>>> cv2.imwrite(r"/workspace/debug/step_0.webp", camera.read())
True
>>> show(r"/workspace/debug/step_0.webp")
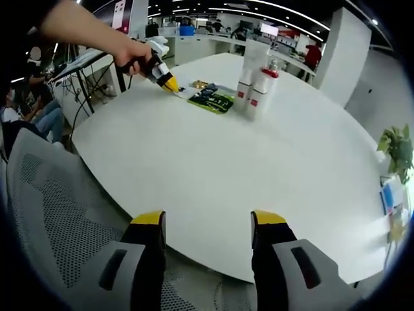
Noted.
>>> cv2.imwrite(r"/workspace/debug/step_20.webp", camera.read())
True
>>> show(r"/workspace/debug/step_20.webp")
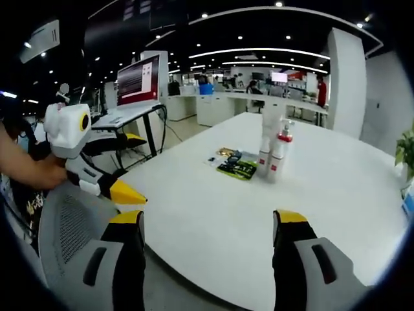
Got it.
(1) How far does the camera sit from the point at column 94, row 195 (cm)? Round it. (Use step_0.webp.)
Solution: Around 17 cm.
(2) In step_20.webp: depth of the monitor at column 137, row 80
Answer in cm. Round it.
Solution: Around 54 cm.
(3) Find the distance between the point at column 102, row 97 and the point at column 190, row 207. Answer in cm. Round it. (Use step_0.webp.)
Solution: Around 242 cm.
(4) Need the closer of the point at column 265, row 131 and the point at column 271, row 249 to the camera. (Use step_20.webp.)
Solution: The point at column 271, row 249.
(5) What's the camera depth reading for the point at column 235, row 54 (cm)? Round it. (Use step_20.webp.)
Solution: Around 469 cm.
